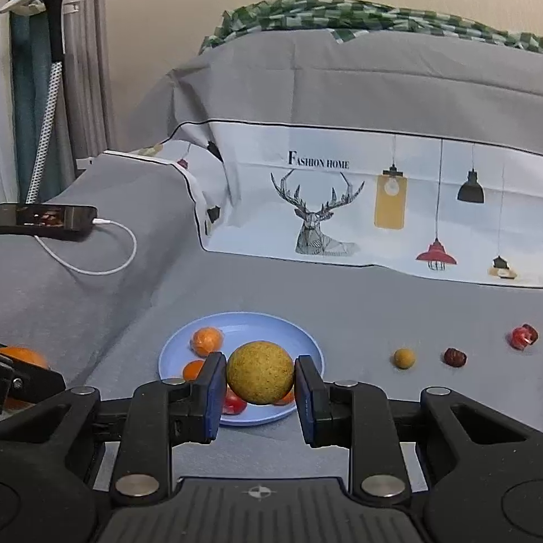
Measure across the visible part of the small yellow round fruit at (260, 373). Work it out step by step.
True size: about 2.1 cm
Edge pixels: (260, 341), (260, 404)
Apparent size = 404 - 341 = 63 px
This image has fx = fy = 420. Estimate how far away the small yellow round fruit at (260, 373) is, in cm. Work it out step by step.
Depth = focal length * true size / apparent size = 420 * 2.1 / 63 = 14.0 cm
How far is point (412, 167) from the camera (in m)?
0.792
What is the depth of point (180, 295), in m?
0.668
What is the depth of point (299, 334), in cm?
54.4
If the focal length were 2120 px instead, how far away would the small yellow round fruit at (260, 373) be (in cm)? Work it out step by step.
Depth = focal length * true size / apparent size = 2120 * 2.1 / 63 = 70.7 cm
